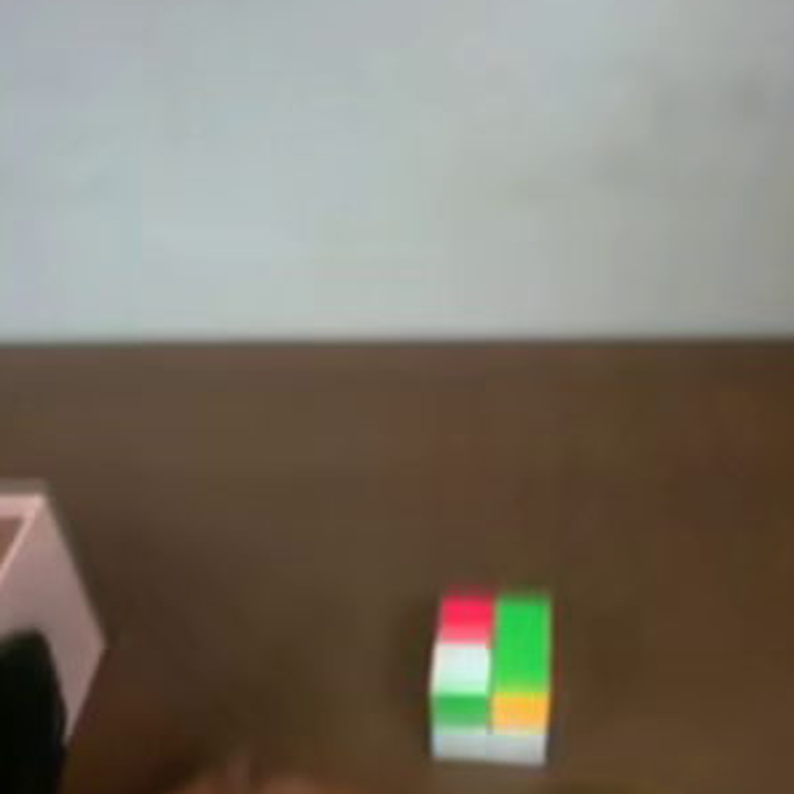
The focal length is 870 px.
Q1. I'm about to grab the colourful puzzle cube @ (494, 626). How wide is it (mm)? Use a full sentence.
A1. The width of the colourful puzzle cube @ (494, 626) is 48 millimetres.

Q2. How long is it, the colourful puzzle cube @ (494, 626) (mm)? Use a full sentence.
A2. The longest visible dimension of the colourful puzzle cube @ (494, 626) is 70 millimetres.

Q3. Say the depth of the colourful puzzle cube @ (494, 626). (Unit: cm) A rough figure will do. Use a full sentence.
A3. The colourful puzzle cube @ (494, 626) sits 38 centimetres from the camera.

